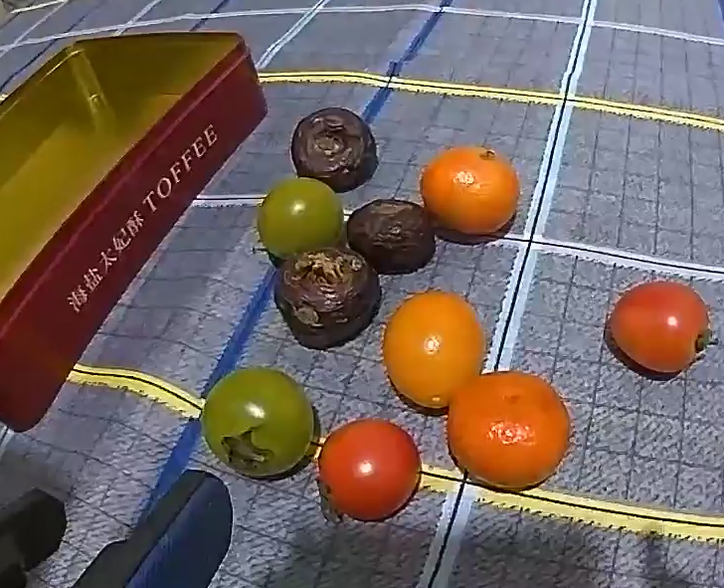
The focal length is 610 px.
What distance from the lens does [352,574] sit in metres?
0.18

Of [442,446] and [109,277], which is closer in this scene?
[442,446]

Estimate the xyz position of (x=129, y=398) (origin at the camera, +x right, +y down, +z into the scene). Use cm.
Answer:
(-9.8, 4.2, 23.9)

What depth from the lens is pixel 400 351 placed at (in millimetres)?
200

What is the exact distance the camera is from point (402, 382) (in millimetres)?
201

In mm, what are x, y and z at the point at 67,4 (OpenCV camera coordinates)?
(-337, -306, 560)

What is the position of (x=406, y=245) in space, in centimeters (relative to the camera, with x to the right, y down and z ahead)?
(1.7, -1.9, 24.2)

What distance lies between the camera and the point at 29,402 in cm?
23.6

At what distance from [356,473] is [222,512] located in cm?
7.4

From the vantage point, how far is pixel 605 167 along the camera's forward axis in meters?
0.27

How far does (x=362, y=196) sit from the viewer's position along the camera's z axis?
28.2cm

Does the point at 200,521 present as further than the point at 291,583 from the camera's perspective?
No

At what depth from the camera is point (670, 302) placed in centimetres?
18.8

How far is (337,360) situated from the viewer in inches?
9.15

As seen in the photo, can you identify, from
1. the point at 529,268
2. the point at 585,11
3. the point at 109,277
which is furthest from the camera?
the point at 585,11

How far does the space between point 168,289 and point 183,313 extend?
1.8cm

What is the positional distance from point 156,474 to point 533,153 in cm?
21.9

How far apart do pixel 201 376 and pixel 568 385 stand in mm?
142

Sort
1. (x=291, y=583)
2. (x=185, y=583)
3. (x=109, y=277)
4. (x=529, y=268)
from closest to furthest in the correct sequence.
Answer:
1. (x=185, y=583)
2. (x=291, y=583)
3. (x=529, y=268)
4. (x=109, y=277)

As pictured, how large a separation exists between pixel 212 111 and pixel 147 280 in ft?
0.31

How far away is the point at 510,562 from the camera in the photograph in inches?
6.89

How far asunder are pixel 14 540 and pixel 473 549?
137mm
